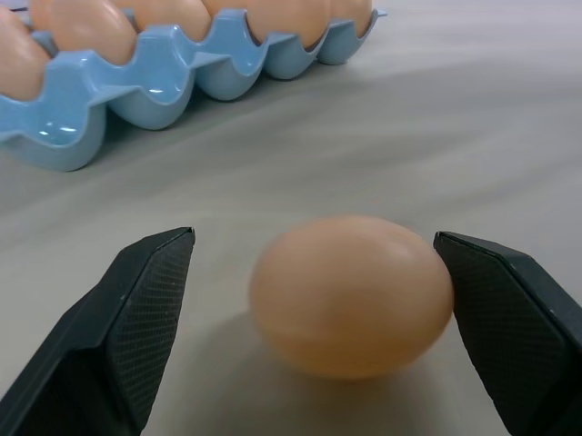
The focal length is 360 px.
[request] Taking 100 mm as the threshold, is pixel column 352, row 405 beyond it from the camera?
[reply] No
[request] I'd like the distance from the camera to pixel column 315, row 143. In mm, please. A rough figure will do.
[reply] 164 mm
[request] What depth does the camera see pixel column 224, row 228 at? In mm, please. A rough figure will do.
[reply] 123 mm
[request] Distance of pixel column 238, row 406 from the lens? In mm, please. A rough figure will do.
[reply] 80 mm
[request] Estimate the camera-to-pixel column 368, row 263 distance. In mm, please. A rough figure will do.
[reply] 74 mm
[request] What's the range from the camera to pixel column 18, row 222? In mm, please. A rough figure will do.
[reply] 130 mm
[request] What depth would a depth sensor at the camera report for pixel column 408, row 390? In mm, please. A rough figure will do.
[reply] 82 mm
